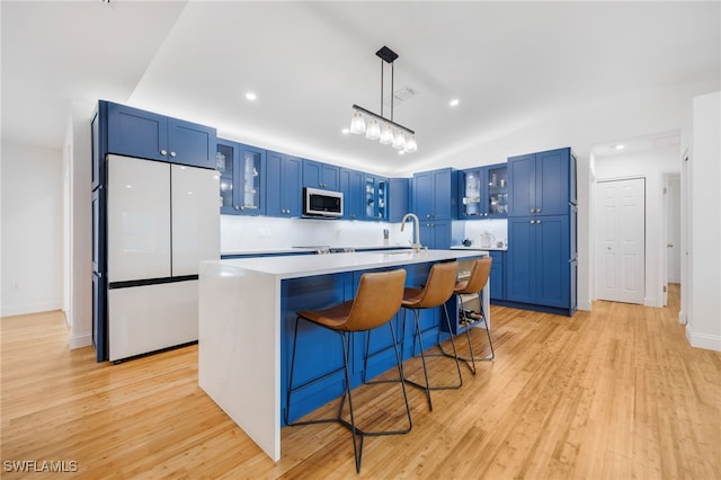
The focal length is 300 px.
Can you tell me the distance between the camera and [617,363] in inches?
101

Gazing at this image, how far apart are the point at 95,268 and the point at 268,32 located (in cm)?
263

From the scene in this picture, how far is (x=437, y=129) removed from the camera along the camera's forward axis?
471 cm

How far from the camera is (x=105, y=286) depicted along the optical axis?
2582 millimetres

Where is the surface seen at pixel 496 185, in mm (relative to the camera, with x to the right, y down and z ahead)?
(2336, -940, 5145)

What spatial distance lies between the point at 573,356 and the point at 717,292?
5.12 ft

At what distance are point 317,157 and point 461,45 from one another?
2920 mm

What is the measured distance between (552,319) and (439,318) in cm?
197

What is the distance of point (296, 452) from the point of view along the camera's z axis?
1.53m

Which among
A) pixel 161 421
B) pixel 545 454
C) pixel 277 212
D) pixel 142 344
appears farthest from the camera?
pixel 277 212

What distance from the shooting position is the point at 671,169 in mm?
4520

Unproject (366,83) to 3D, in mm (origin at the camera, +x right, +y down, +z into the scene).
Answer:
(70, -1765, 3381)

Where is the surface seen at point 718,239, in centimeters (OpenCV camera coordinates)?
(339, -1, 283)

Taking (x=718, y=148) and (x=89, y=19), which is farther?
(x=718, y=148)

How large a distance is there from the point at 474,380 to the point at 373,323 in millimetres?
1223

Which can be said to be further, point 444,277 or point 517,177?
point 517,177

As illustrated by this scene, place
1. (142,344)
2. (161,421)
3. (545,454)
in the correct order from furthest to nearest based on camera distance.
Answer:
(142,344)
(161,421)
(545,454)

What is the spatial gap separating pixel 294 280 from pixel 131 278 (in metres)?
1.87

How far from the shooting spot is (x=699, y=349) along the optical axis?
2834 millimetres

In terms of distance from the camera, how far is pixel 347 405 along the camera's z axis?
1.97 m

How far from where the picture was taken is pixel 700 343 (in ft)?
9.47

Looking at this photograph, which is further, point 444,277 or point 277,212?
point 277,212

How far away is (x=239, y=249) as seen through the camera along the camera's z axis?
420 centimetres
